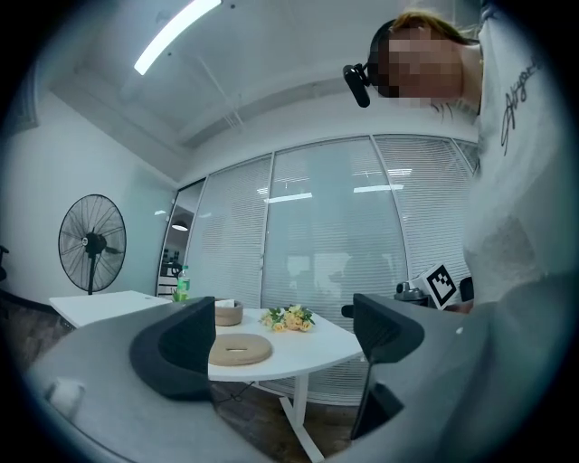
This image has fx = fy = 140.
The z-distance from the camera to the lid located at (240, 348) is 0.32 m.
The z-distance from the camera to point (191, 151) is 2.40 m.
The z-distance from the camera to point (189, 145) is 2.32 m.
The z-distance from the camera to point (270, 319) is 0.53 m.
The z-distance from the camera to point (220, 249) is 1.32 m.
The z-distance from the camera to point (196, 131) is 1.93 m.
